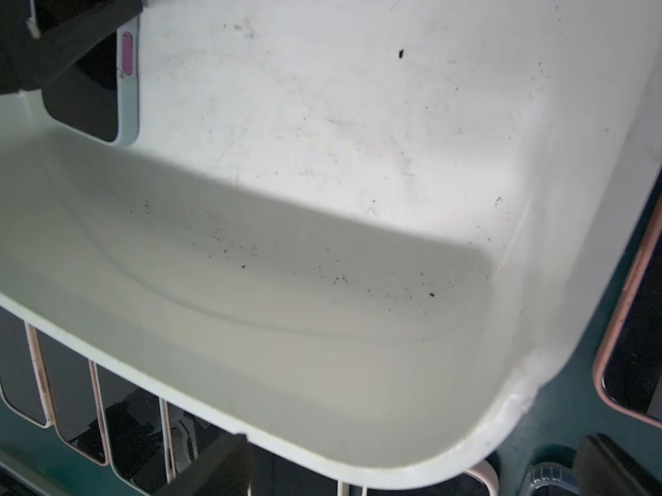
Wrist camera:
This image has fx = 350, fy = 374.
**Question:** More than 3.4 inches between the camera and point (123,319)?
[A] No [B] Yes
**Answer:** [B] Yes

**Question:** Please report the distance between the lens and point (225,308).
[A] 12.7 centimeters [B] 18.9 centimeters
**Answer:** [B] 18.9 centimeters

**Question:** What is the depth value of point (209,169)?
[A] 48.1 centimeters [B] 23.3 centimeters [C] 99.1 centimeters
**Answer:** [B] 23.3 centimeters

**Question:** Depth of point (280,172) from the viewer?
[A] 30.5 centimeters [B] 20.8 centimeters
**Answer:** [B] 20.8 centimeters

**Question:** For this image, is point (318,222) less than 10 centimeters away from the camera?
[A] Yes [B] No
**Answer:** [B] No

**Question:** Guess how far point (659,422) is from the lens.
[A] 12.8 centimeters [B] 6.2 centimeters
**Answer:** [A] 12.8 centimeters

